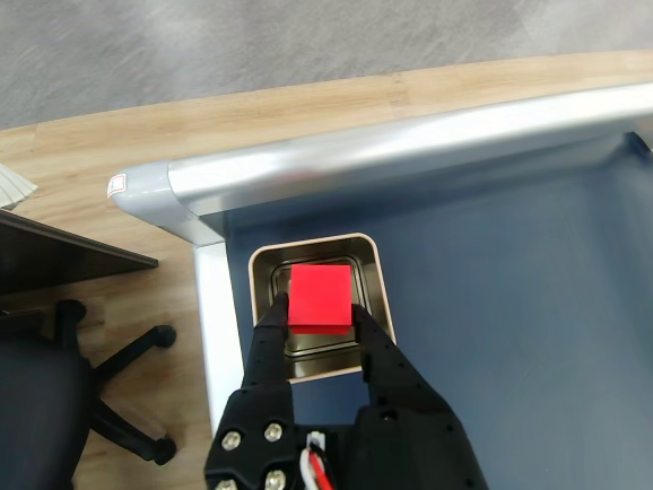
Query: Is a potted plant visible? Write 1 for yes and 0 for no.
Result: 0
